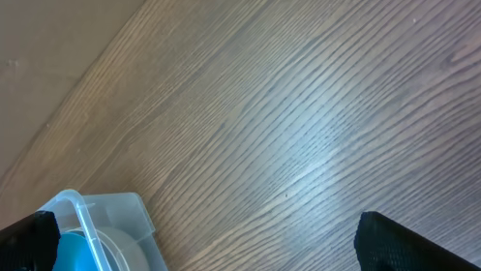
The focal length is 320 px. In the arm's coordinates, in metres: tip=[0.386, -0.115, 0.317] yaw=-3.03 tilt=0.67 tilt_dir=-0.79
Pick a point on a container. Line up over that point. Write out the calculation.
Container: at (106, 218)
Going straight down, the gripper lands at: (318, 162)
Offset right in the picture ≈ -0.288 m
Offset up in the picture ≈ -0.089 m
Picture right, in the arm's axes = (cos(yaw), sin(yaw)) = (cos(-3.03), sin(-3.03)) = (-0.994, -0.111)
Picture up, in the arm's axes = (-sin(yaw), cos(yaw)) = (0.111, -0.994)
Move = offset right × picture right + offset up × picture up = -0.288 × (-0.994, -0.111) + (-0.089) × (0.111, -0.994) = (0.276, 0.120) m
Target = tip + move = (0.386, -0.115) + (0.276, 0.120) = (0.662, 0.005) m
Distance to move = √(0.276² + 0.120²) = 0.301 m
Lined up before the move (within 0.02 m)? 0.301 ≥ 0.02, so no
